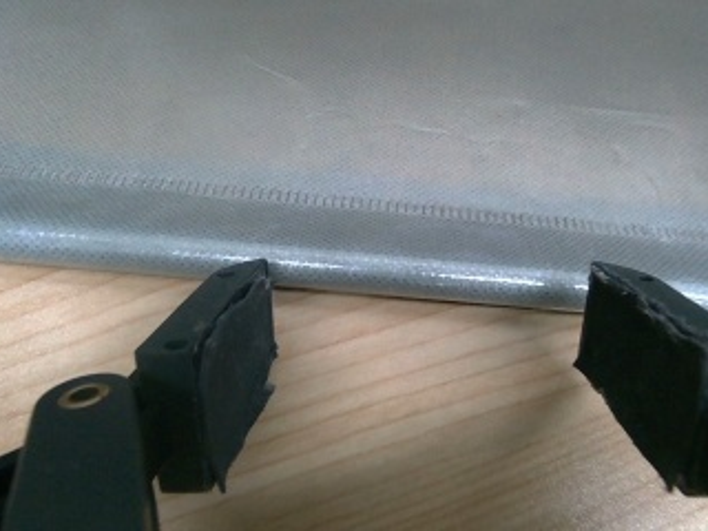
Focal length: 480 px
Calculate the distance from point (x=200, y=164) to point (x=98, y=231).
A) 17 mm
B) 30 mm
B) 30 mm
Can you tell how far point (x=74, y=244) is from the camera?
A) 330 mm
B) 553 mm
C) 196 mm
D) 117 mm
D) 117 mm
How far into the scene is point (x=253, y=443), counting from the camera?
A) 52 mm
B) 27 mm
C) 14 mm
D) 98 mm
D) 98 mm
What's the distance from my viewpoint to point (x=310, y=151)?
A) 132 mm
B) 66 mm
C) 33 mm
A) 132 mm
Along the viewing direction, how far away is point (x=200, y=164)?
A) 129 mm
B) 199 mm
A) 129 mm
